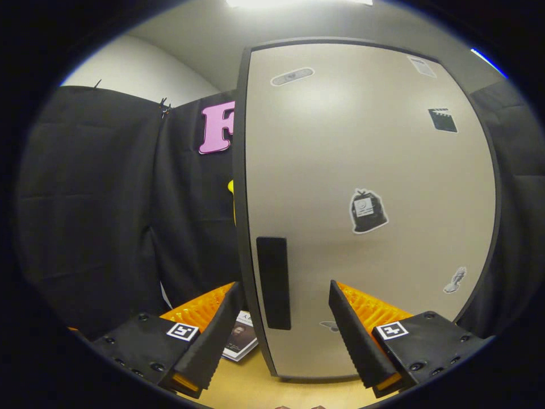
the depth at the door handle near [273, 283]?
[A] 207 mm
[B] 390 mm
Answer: A
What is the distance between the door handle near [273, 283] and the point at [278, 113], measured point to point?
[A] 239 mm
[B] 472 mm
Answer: A
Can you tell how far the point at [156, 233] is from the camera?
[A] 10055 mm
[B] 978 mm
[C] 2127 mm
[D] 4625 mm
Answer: B
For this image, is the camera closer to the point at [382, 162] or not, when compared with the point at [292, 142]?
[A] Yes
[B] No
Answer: A
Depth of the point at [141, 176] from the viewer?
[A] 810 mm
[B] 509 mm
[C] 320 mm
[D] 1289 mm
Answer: A
